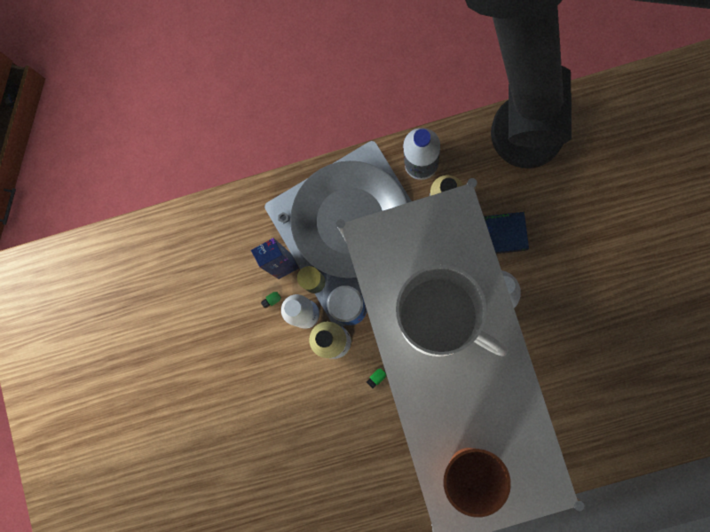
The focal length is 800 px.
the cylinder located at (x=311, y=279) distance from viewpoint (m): 1.5
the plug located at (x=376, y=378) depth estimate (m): 1.5
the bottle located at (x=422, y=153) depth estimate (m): 1.4
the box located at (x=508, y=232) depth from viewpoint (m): 1.5
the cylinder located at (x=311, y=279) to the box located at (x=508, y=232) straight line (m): 0.4
